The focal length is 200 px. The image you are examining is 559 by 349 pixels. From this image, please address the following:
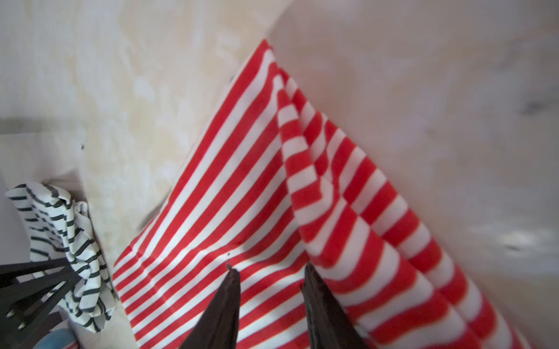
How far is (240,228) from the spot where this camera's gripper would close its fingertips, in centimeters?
3.2

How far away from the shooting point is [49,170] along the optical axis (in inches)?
11.73

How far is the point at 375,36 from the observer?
6.9cm

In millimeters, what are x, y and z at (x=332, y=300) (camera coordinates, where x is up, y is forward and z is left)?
(-45, 70, -21)

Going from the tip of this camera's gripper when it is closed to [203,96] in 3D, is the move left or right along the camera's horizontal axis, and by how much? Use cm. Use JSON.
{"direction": "left", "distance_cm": 3.9}

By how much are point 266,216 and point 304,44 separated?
0.257 feet

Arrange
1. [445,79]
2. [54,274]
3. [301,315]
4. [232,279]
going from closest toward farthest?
[445,79]
[232,279]
[301,315]
[54,274]

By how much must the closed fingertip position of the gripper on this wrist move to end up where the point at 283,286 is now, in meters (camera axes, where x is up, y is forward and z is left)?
(-0.011, 0.013, -0.007)

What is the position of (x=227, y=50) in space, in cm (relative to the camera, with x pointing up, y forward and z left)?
(5.6, 10.0, 2.3)

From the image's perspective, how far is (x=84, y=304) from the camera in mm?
254

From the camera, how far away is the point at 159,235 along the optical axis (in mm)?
158

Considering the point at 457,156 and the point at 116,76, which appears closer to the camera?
the point at 457,156

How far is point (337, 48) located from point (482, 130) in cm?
5.4

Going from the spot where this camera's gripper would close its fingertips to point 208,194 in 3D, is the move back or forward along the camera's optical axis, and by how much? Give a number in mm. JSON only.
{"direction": "forward", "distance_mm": 27}

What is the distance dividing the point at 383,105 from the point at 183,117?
112 millimetres

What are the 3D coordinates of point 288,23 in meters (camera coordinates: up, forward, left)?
(0.057, 0.083, -0.007)

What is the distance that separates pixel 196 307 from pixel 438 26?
202mm

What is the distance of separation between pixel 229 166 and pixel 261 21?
6.8 centimetres

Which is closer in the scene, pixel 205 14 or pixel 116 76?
pixel 205 14

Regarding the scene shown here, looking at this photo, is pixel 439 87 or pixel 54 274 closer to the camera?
pixel 439 87

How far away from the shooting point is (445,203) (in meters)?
0.069

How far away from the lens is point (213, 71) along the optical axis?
0.107 metres

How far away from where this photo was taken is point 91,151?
20.7cm

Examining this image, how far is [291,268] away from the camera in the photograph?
4.05 inches

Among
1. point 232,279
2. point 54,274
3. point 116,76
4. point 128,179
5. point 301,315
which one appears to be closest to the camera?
point 232,279

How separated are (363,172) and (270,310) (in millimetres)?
92

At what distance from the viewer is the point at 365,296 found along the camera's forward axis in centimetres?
6.6
